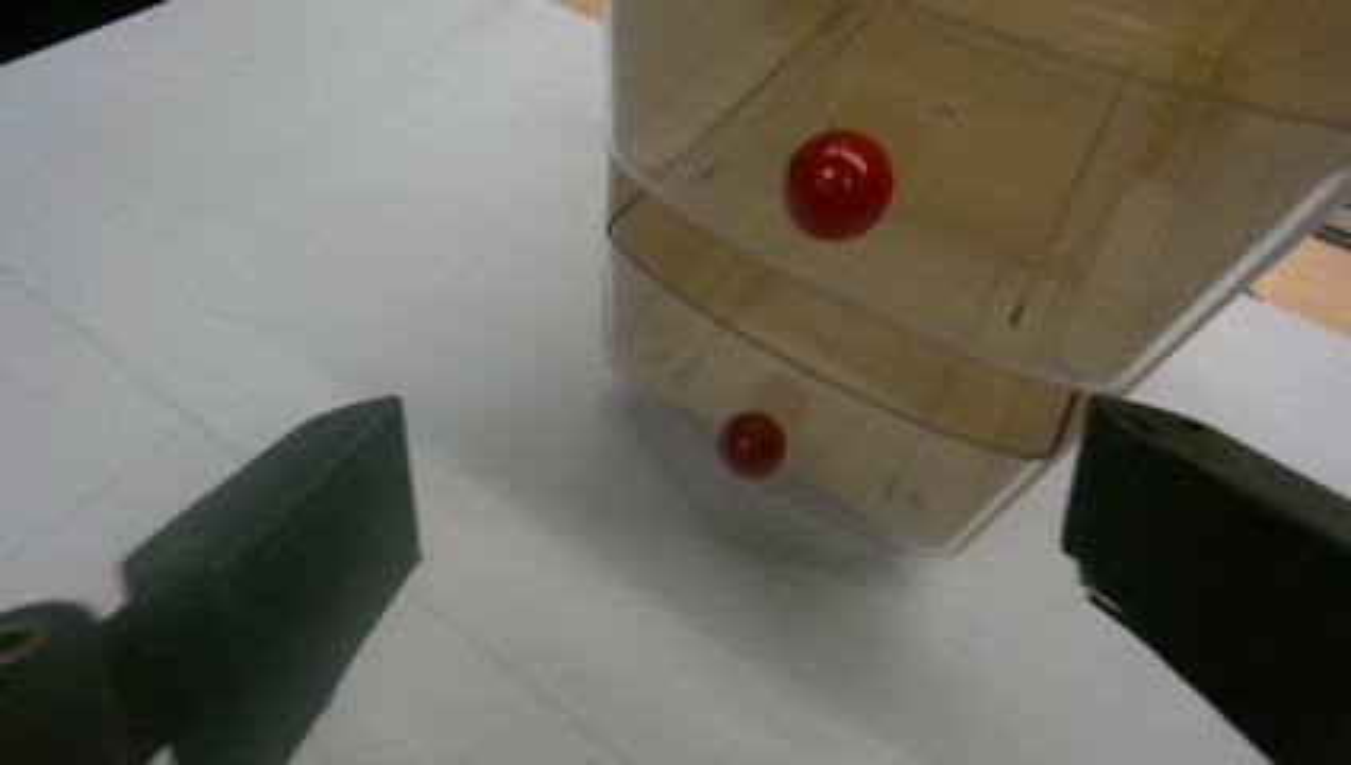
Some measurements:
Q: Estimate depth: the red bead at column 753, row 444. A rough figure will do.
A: 18 centimetres.
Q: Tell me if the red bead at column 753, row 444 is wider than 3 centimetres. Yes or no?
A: No.
